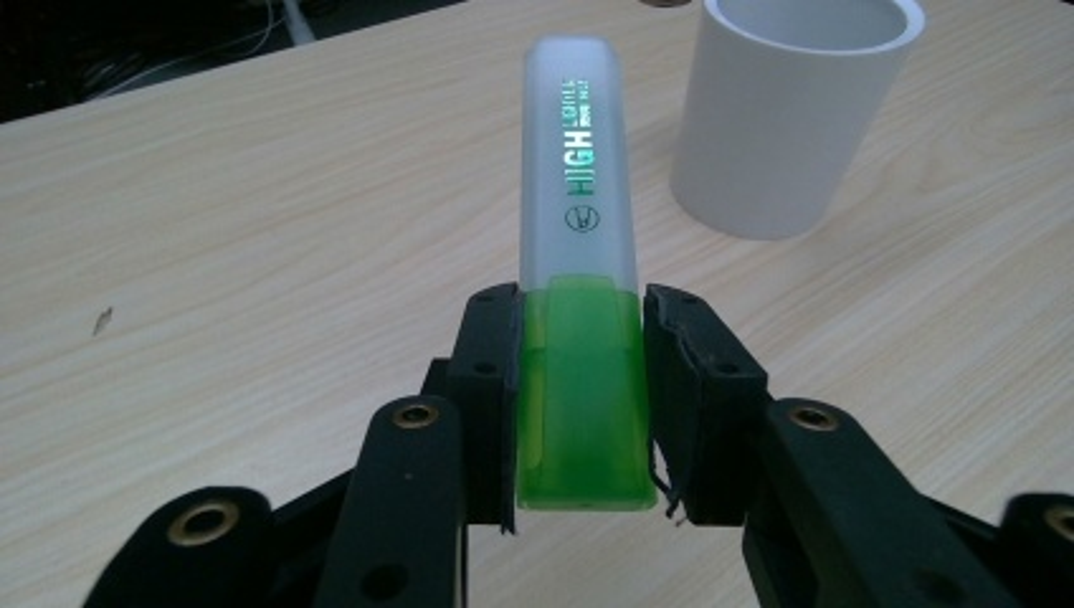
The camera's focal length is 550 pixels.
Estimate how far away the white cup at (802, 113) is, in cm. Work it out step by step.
Physical size ≈ 7.7 cm
Edges: (688, 93), (868, 126)
Size in pixels = √((868 − 688)² + (126 − 93)²) = 183 px
Depth = focal length × physical size ÷ size in pixels = 550 × 7.7 ÷ 183 = 23.1 cm
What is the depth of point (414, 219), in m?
0.289
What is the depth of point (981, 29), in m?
0.418
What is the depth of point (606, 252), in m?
0.095
